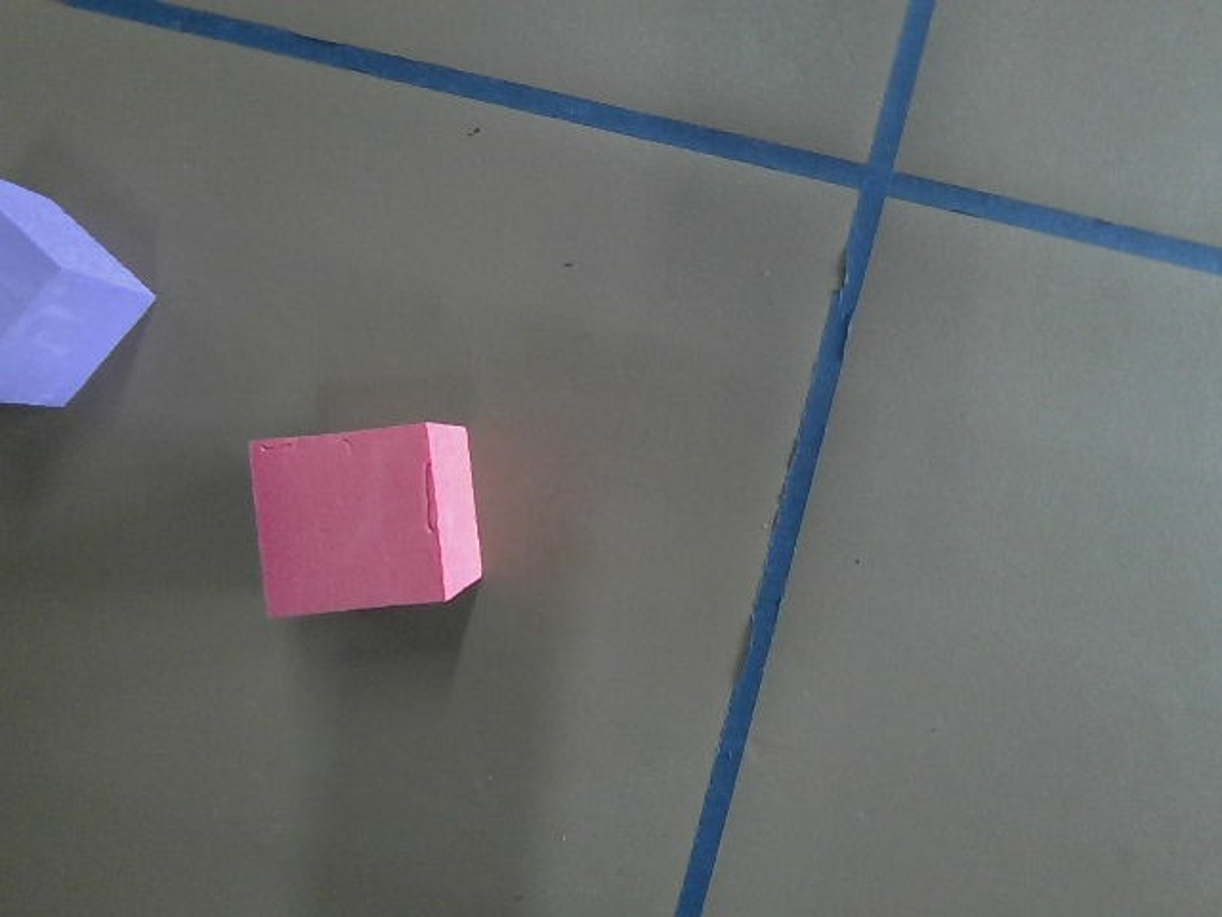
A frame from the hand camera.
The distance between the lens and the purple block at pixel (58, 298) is 0.31m.
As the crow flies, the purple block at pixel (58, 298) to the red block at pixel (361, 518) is 0.14m.
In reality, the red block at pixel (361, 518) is 0.08m wide.
